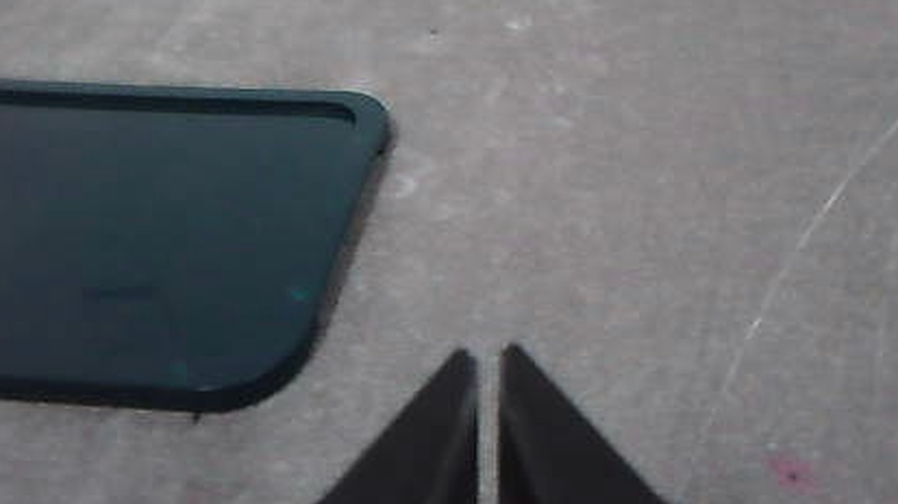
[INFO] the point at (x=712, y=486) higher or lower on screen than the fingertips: Lower
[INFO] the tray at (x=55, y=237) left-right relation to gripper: Left
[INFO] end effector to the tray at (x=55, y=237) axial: 19.5 centimeters
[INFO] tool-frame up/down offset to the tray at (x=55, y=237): 7.7 centimeters down
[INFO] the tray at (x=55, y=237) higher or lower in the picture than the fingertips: Higher
